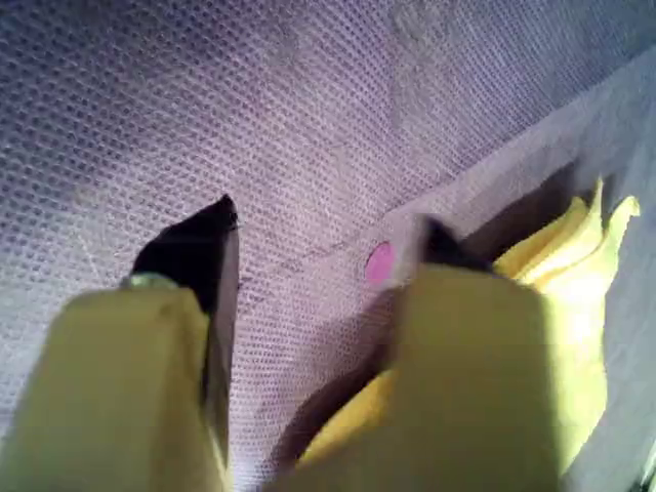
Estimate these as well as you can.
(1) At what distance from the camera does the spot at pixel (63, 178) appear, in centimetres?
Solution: From where the picture was taken, the spot at pixel (63, 178) is about 8.5 cm away.
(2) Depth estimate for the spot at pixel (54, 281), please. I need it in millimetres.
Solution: The spot at pixel (54, 281) sits 92 mm from the camera.
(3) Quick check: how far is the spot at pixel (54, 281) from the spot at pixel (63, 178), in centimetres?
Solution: The segment joining the spot at pixel (54, 281) and the spot at pixel (63, 178) has a length of 1.9 cm.
